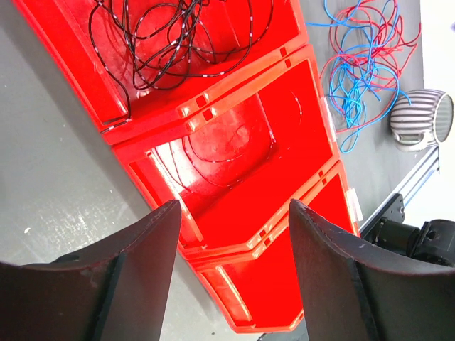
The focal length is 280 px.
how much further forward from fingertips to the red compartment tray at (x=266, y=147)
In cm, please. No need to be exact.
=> 15 cm
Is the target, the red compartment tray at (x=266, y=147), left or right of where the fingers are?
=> right
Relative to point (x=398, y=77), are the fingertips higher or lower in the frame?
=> lower
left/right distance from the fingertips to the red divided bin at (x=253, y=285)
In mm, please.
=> right: 25 mm
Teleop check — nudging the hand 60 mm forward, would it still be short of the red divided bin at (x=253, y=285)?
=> no
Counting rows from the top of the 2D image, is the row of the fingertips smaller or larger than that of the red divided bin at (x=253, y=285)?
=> smaller
